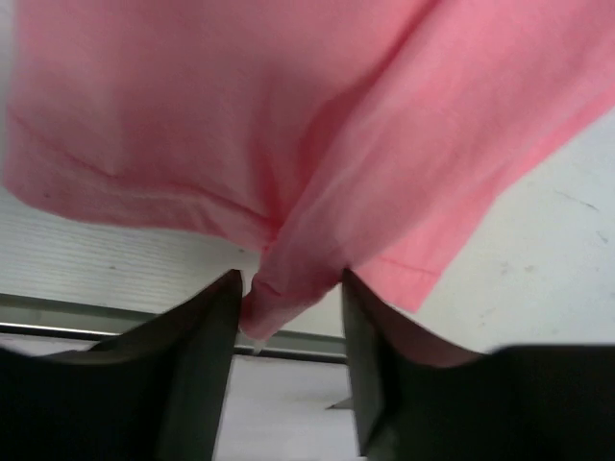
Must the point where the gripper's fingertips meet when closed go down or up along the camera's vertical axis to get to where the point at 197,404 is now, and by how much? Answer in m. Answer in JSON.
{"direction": "down", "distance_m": 0.023}

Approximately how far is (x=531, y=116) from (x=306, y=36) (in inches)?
3.09

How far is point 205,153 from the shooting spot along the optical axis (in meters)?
0.13

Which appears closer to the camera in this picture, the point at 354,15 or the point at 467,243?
the point at 354,15

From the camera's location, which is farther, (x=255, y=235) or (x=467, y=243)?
(x=467, y=243)

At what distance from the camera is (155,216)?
14.0 centimetres

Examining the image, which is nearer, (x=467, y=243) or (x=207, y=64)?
(x=207, y=64)

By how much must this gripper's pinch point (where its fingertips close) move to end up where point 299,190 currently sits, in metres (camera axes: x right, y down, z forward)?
(0.003, -0.034, -0.006)

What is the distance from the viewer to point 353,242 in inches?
5.61

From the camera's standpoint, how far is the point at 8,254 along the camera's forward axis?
15.8 centimetres

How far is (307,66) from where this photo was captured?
0.11 metres

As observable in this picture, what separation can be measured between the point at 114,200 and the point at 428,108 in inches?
4.23

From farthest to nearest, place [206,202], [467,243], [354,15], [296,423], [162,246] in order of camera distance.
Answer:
[296,423] → [467,243] → [162,246] → [206,202] → [354,15]

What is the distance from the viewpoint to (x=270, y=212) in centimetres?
14.8

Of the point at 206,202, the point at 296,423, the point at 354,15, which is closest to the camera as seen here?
the point at 354,15

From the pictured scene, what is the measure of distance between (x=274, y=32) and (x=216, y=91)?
0.95 inches

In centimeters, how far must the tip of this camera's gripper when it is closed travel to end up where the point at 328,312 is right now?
9.0

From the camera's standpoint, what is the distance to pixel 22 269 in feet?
0.55

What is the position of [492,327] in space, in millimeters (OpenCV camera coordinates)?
(140, 70, 284)

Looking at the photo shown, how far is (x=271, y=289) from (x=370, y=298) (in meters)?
0.05

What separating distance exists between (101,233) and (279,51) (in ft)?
0.35

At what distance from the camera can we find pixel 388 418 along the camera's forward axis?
0.07 m

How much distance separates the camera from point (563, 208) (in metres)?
0.18

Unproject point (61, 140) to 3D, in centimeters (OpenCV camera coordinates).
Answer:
(-7.3, -2.8, 11.0)

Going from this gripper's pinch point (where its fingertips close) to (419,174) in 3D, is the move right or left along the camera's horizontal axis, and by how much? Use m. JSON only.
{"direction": "right", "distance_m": 0.045}

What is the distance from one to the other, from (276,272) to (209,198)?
0.123 ft

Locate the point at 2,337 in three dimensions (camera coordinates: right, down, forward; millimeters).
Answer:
(-163, 54, 198)
